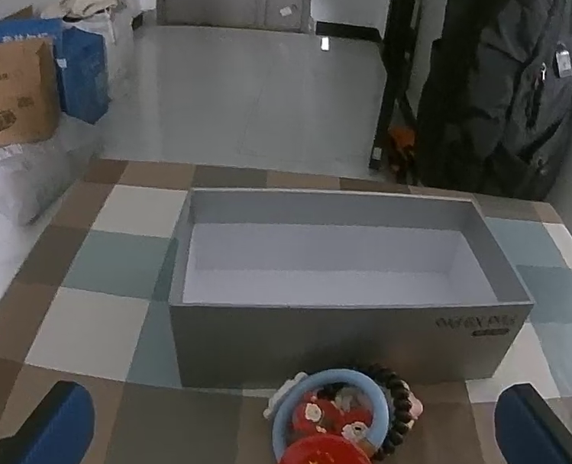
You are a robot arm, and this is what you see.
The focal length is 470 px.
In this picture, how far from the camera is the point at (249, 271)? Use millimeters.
309 millimeters
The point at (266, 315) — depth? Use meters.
0.208 meters
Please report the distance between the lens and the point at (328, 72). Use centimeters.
192.9 centimeters
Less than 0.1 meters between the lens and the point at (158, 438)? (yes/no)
no
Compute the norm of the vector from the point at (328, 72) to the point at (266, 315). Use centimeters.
187.4 centimeters
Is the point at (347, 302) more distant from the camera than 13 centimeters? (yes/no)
yes
